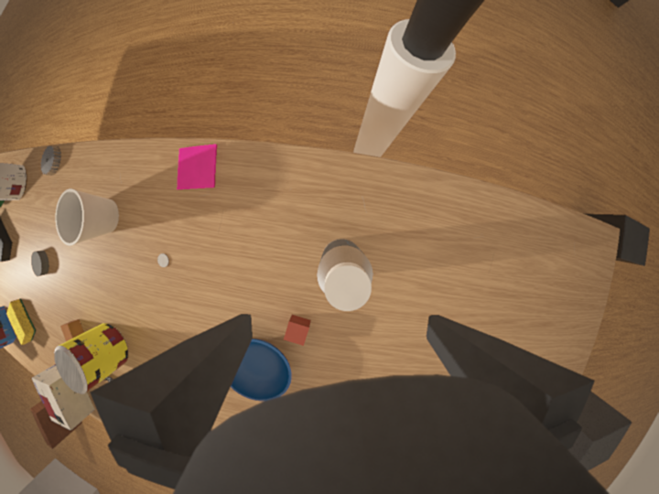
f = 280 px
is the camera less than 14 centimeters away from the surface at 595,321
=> no
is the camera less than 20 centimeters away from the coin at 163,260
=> no
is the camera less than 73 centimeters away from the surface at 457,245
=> yes
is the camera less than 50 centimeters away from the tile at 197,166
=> yes
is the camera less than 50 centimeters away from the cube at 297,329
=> yes
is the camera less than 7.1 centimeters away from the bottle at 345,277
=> no
